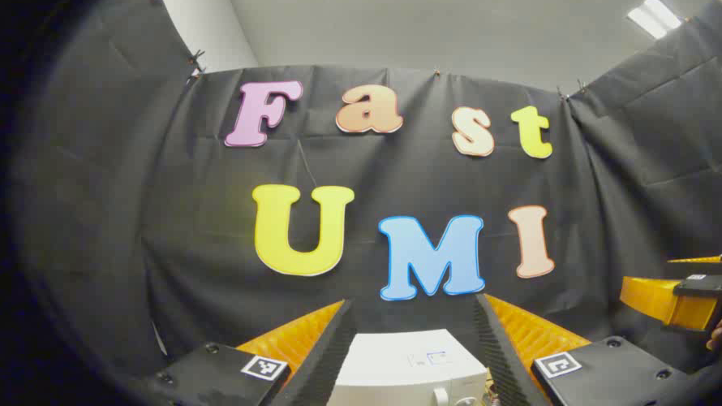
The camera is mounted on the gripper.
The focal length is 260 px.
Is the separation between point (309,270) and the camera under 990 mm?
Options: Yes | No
Yes
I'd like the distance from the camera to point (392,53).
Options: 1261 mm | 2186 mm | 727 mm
2186 mm
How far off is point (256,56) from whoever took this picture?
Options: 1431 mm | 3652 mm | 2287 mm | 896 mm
2287 mm
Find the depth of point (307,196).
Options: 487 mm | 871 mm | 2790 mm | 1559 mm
871 mm
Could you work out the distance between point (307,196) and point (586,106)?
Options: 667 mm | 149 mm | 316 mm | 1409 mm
1409 mm
